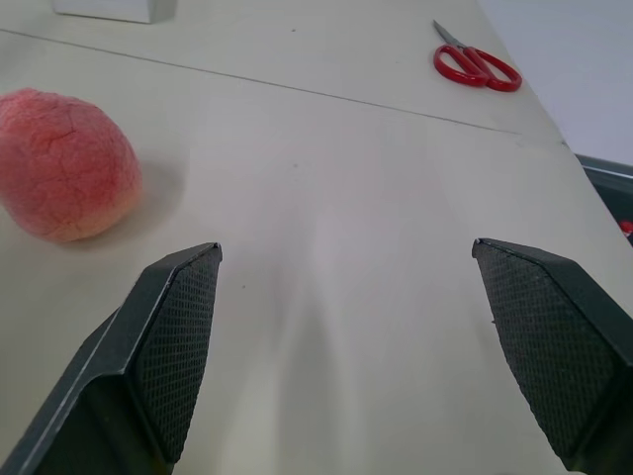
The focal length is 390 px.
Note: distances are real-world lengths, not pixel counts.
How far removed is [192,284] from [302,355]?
0.09 meters

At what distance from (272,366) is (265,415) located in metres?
0.02

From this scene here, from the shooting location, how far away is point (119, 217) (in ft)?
0.59

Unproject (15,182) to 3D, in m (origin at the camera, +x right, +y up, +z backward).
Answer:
(-0.112, 0.021, -0.146)

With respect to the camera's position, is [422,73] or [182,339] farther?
[422,73]

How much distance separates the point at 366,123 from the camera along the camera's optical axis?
0.910ft

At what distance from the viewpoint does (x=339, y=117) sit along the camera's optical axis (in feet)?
0.91

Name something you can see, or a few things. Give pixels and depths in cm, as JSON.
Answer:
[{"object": "peach", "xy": [64, 164], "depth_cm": 15.4}]

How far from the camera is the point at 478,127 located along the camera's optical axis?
30.1 cm

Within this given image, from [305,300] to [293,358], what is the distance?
0.03 m

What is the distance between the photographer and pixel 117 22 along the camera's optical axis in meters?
0.32

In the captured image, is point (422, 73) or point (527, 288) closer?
point (527, 288)

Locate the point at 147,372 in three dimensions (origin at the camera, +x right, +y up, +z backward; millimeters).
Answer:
(-26, -21, -61)

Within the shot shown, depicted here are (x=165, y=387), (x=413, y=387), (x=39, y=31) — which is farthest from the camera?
(x=39, y=31)

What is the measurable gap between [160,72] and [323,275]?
0.20 meters

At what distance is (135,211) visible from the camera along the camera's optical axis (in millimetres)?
190

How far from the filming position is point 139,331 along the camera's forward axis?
6.1cm

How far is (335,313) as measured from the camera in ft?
0.56
